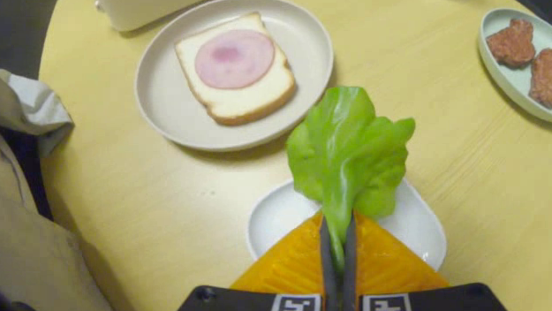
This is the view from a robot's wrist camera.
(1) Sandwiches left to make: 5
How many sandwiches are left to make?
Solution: 5 sandwiches
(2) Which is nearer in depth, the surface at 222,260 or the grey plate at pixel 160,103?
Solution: The surface at 222,260.
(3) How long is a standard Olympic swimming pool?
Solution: An Olympic swimming pool is 50 metres long.
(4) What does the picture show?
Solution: A gripper holds a green lettuce leaf over a small white dish on a table, near a plate with ham on bread and a dish of brown food pieces.
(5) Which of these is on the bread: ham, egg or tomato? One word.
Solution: Ham
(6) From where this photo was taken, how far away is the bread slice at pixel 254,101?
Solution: 0.254 m.
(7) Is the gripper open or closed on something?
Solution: The gripper is closed on the stem of a green leaf.
